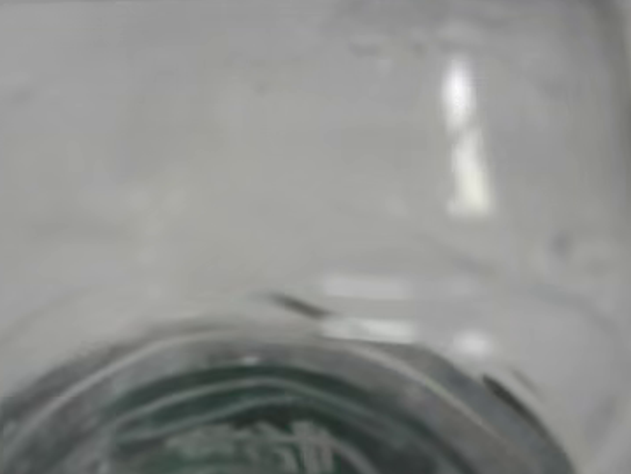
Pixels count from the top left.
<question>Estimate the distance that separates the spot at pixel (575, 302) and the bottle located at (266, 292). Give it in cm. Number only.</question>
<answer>9.7</answer>
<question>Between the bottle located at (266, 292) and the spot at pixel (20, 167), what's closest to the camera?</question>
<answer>bottle located at (266, 292)</answer>
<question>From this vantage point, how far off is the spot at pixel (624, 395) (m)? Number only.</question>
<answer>0.242</answer>
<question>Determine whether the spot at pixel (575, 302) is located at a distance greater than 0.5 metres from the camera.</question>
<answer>nope</answer>
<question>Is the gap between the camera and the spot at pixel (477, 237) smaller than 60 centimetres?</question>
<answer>yep</answer>
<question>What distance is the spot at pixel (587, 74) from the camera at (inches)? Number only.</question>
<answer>18.3</answer>
